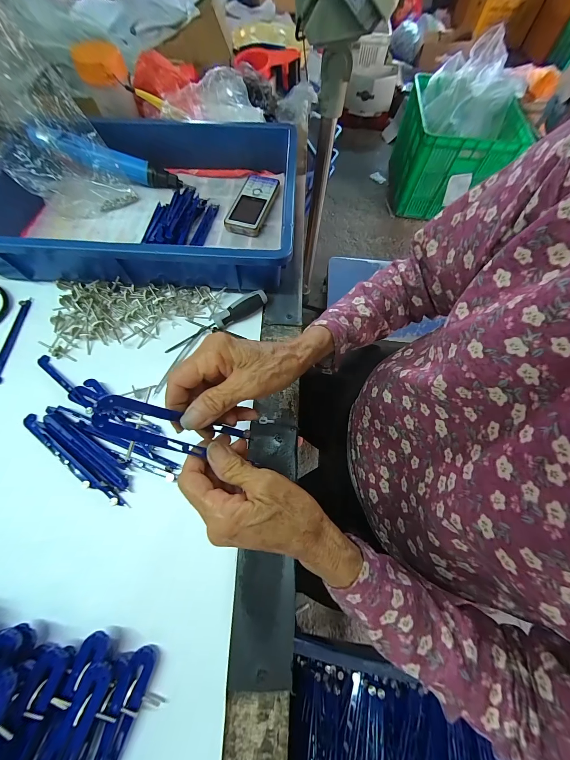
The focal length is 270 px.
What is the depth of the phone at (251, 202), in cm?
43.7
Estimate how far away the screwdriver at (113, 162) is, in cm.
43.5
